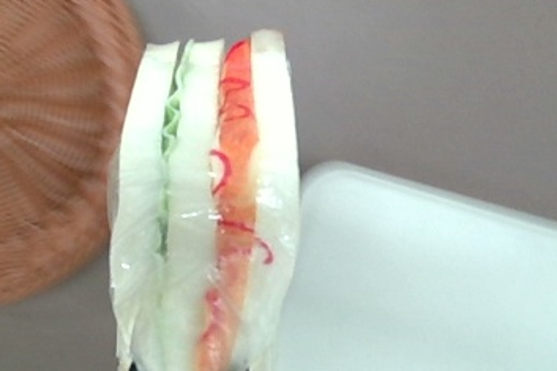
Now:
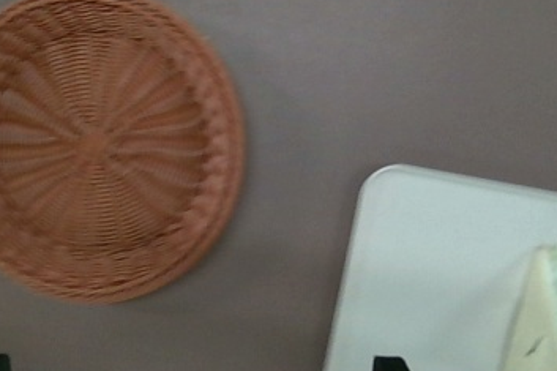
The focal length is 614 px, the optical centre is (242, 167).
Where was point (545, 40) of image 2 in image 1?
[542, 30]
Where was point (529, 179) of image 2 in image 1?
[502, 198]
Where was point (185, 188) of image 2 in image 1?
[77, 170]
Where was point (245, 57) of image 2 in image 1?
[169, 10]
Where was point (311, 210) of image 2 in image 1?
hidden
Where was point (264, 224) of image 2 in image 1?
hidden
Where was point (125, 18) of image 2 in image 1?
out of view
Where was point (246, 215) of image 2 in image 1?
hidden
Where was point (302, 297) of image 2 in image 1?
hidden
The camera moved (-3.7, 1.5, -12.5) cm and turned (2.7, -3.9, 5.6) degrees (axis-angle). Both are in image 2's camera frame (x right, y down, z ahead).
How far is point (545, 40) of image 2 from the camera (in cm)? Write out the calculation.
Match in image 1: (542, 30)
Lens distortion: small
Without the rotation = (542, 30) rotated by (-2.7, 3.9, -5.6) degrees = (578, 24)
Disparity in x = 578 - 545 = 33 px
Pixels from centre = 578 - 242 = 336 px
Depth = (focal length * move right - pixels from centre * move ahead) / disparity = (614 * (-3.7) - 336 * (-12.5)) / 33 = (-2271.8 - (-4200)) / 33 = 1928.2 / 33 = 58.4 cm
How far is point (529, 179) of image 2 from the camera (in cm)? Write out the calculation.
Match in image 1: (502, 198)
Lens distortion: small
Without the rotation = (502, 198) rotated by (-2.7, 3.9, -5.6) degrees = (557, 200)
Disparity in x = 557 - 529 = 28 px
Pixels from centre = 557 - 242 = 315 px
Depth = (focal length * move right - pixels from centre * move ahead) / disparity = (614 * (-3.7) - 315 * (-12.5)) / 28 = (-2271.8 - (-3937.5)) / 28 = 1665.7 / 28 = 59.5 cm
